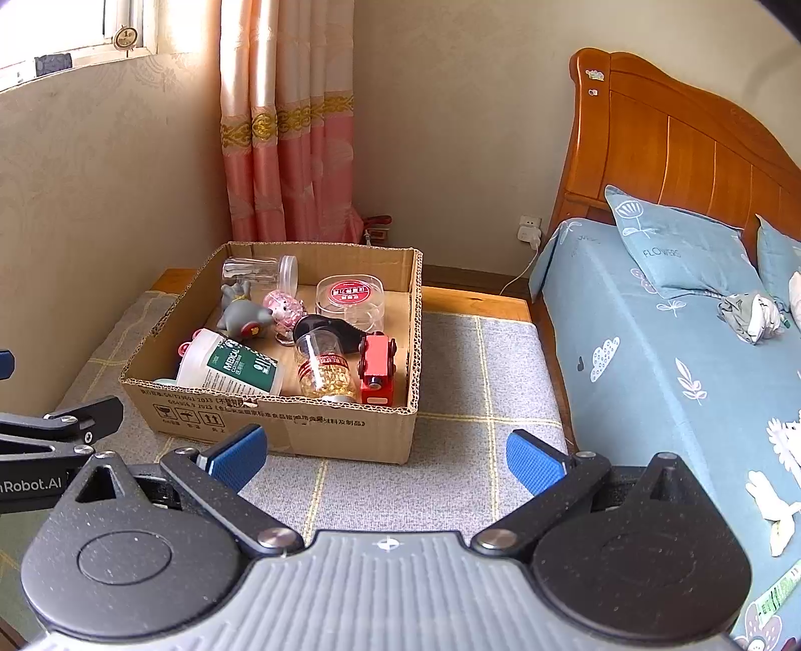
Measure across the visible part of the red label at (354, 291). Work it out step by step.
Actual span ~ 4.6 cm
Opposite edges: (329, 295), (370, 289)
Apparent span = sqrt((370 - 329)**2 + (295 - 289)**2) = 41 px
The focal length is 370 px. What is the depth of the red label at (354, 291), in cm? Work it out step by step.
Distance = focal length * actual span / apparent span = 370 * 4.6 / 41 = 41.5 cm
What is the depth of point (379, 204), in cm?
133.3
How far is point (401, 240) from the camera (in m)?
1.43
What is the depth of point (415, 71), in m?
0.99
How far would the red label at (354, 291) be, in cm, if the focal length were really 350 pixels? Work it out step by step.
Distance = focal length * actual span / apparent span = 350 * 4.6 / 41 = 39.3 cm
